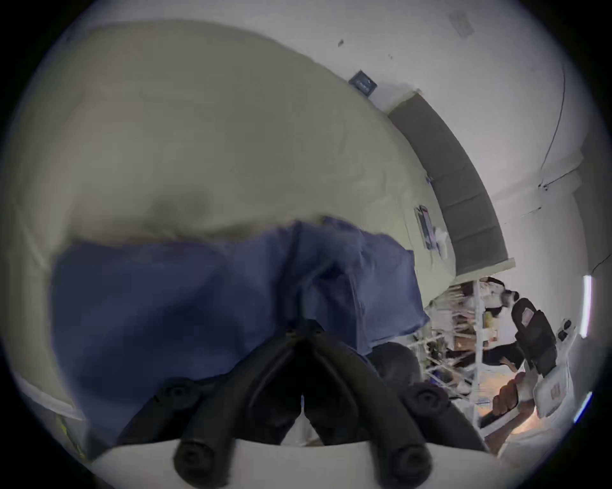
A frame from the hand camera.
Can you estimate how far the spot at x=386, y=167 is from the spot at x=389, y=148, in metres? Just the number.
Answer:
0.173
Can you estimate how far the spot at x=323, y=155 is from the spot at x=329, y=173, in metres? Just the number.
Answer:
0.032
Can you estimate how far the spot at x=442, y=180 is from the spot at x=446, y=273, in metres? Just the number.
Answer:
0.473
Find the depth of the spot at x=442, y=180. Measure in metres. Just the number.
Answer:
0.700
